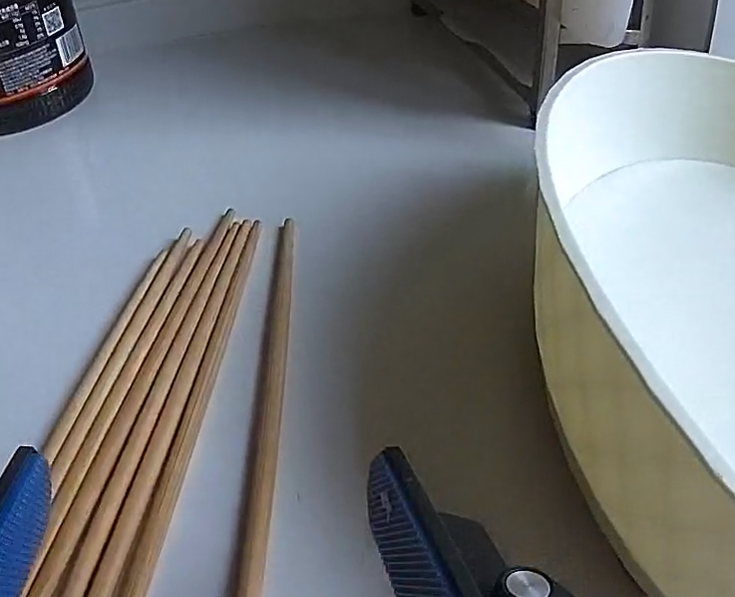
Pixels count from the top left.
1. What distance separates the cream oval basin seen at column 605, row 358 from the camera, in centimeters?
It's 13.7 cm away.
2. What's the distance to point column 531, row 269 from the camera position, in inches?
The depth is 10.5 in.
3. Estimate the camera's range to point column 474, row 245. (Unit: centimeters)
It's about 27.7 cm away.
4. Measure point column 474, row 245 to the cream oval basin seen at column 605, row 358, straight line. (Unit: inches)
I get 5.7 in.
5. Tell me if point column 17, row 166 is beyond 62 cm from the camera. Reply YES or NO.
NO
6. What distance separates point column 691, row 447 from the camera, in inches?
It's 4.3 in away.
